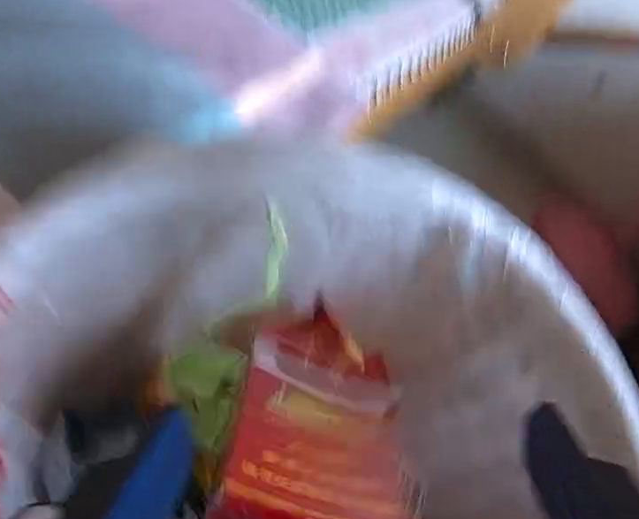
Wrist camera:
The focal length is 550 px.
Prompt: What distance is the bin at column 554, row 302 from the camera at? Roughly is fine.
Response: 23 centimetres from the camera.

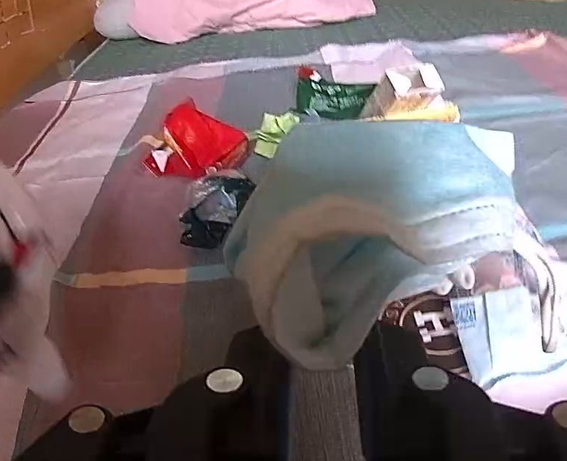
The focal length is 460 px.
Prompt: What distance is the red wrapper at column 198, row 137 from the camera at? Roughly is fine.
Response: 40 centimetres from the camera.

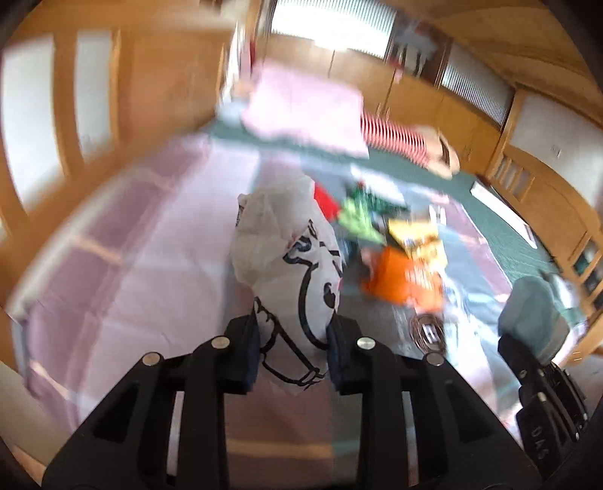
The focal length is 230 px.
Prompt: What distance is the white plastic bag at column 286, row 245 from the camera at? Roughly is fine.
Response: 9 centimetres from the camera.

